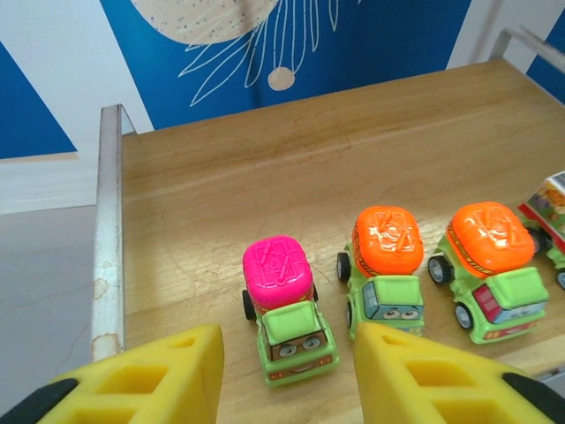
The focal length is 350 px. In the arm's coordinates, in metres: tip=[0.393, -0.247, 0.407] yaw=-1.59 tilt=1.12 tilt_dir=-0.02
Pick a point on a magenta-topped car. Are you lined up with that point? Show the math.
Magenta-topped car: at (287, 309)
Spot straight below the gripper: (288, 378)
Offset right in the image ≈ 0.000 m
Offset up in the image ≈ 0.018 m
Image right, in the arm's axes = (cos(yaw), sin(yaw)) = (cos(-1.59), sin(-1.59)) = (-0.019, -1.000)
Image up, in the arm's axes = (-sin(yaw), cos(yaw)) = (1.000, -0.019)
Move = offset right * image right + offset up * image up = 0.000 * (-0.019, -1.000) + 0.018 * (1.000, -0.019) = (0.018, 0.000) m
New position = tip + move = (0.393, -0.247) + (0.018, 0.000) = (0.411, -0.247) m
Length of the move = sqrt(0.018^2 + 0.000^2) = 0.018 m
Lined up (within 0.02 m)? 0.018 < 0.02, so yes
